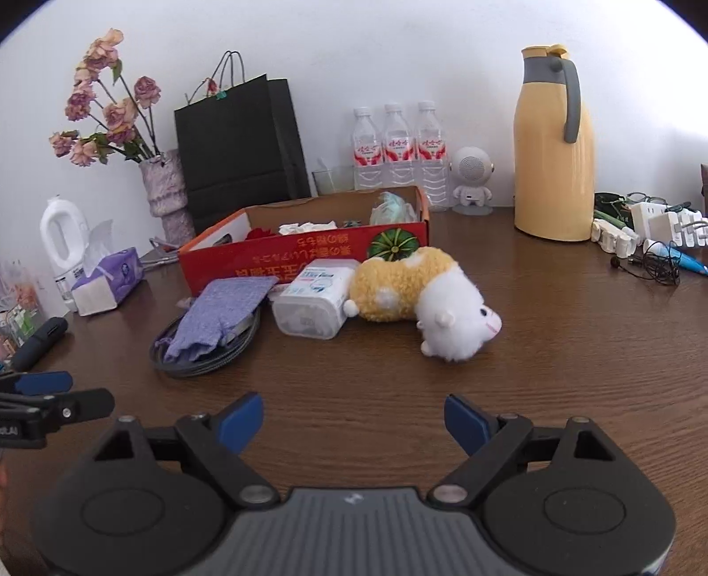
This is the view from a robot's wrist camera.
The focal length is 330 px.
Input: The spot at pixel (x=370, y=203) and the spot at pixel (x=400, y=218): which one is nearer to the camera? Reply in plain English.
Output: The spot at pixel (x=400, y=218) is closest.
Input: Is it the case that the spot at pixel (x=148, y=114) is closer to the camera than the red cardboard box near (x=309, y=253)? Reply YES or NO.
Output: NO
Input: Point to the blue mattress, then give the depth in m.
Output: I can't see the blue mattress here.
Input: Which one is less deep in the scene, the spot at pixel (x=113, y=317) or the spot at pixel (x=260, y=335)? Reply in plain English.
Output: It looks like the spot at pixel (x=260, y=335) is nearer.
